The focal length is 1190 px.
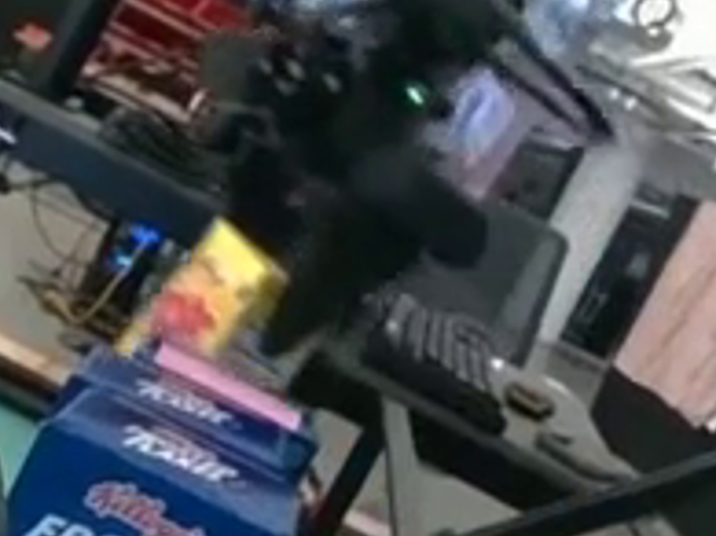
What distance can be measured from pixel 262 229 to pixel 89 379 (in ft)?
0.774

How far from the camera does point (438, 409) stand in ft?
3.479

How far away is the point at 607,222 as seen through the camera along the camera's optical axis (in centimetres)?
404.4

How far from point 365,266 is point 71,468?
0.808 feet

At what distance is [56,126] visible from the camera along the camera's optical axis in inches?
46.83

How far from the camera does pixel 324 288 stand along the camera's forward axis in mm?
525

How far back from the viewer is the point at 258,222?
0.558m

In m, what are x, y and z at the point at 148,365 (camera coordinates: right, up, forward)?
(-0.065, -0.030, 0.366)

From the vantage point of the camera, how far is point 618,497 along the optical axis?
0.734 m

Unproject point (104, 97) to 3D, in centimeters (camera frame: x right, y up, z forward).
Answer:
(-27.2, 18.3, 127.9)

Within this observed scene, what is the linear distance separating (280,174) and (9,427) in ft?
0.878

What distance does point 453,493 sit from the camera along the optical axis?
974 mm

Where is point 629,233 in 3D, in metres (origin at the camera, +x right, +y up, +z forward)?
(0.916, 0.116, 4.028)

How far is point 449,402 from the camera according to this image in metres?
1.082

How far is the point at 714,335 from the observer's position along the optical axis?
384.4cm
